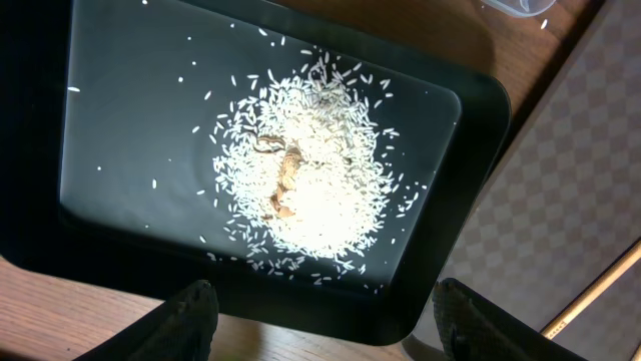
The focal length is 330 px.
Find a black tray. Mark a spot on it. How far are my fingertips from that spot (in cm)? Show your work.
Where the fingertips would meet: pixel (319, 296), depth ≈ 9.5 cm
Black tray: pixel (83, 242), depth ≈ 22.8 cm
Ahead = object depth - fingertip depth = 22.8 - 9.5 = 13.3 cm
Right of the fingertips ≈ -16.8 cm
Down from the fingertips ≈ 0.9 cm
Straight-line distance = √(ahead² + right² + down²) = √(13.3² + (-16.8)² + 0.9²) = 21.4 cm
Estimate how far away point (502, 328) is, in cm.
6.3
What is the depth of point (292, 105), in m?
0.208
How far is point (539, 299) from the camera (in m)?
0.263
